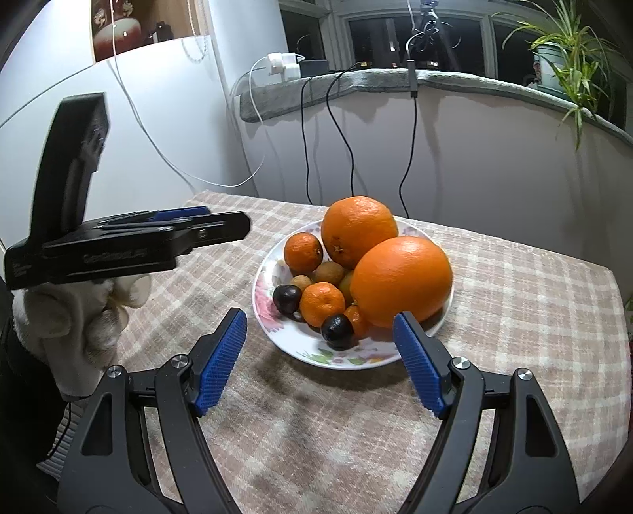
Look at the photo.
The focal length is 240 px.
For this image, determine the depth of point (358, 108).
I'd estimate 402 mm.
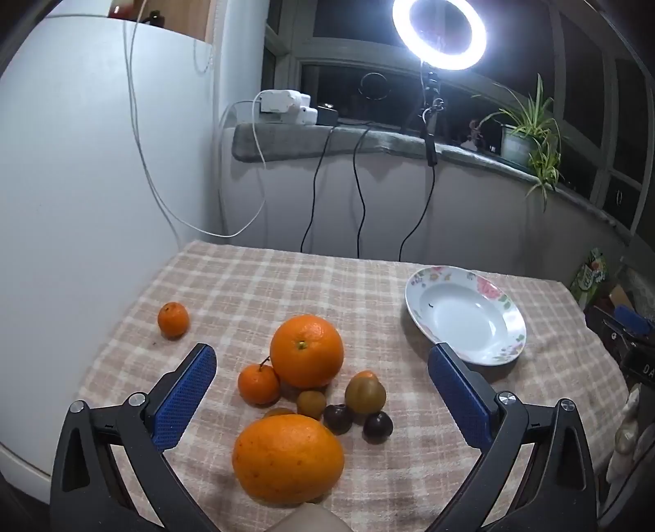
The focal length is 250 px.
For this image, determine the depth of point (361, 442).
I'd estimate 173 mm.
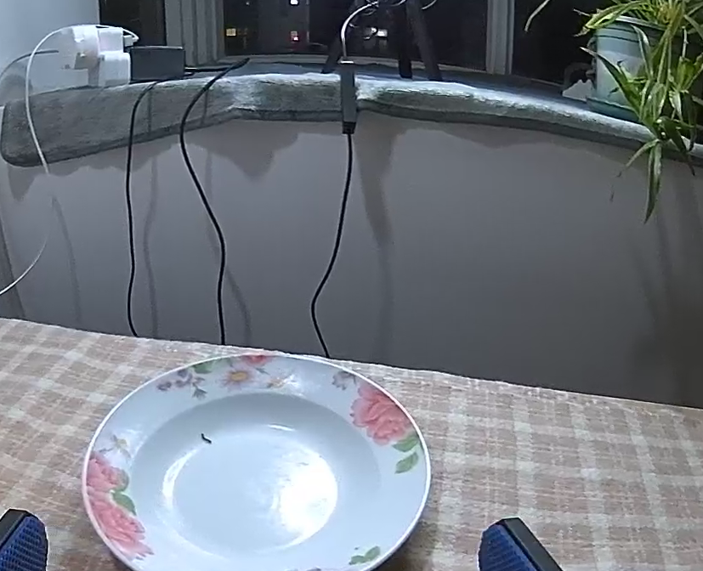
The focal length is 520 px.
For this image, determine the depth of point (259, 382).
I'd estimate 320 mm.
